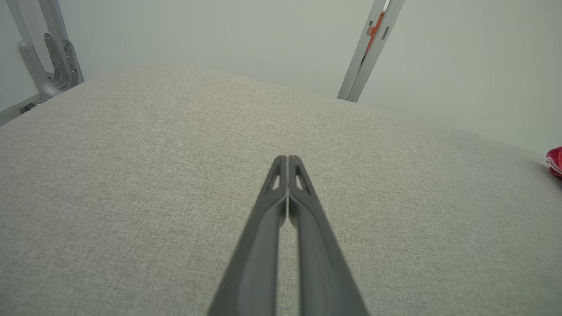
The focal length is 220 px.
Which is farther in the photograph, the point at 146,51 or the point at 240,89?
the point at 146,51

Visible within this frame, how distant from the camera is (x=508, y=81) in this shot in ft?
2.198

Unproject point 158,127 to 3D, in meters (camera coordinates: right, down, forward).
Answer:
(-0.148, -0.028, 0.252)

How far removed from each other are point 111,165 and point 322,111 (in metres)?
0.299

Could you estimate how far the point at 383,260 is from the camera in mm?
184

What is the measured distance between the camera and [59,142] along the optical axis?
0.209 m

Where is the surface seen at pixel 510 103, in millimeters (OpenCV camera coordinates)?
(802, -166, 713)

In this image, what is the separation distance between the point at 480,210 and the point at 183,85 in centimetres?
45.6

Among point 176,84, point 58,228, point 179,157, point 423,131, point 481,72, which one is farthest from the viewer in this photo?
point 481,72

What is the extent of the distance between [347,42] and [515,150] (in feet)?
1.656

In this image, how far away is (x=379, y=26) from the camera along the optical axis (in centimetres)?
62.0

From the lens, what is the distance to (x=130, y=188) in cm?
18.5

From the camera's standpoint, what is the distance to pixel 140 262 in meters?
0.148

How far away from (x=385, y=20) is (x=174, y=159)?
2.249ft

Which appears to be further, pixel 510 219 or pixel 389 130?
pixel 389 130

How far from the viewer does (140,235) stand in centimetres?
16.0

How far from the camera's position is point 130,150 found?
21.7 centimetres

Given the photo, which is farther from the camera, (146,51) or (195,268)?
(146,51)

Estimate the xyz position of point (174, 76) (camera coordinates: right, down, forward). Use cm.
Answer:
(-19.1, -13.1, 37.3)

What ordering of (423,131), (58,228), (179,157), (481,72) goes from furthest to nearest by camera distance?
1. (481,72)
2. (423,131)
3. (179,157)
4. (58,228)

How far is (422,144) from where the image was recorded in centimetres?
35.2

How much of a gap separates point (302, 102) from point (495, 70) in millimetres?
722

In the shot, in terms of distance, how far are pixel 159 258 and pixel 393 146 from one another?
32.2cm
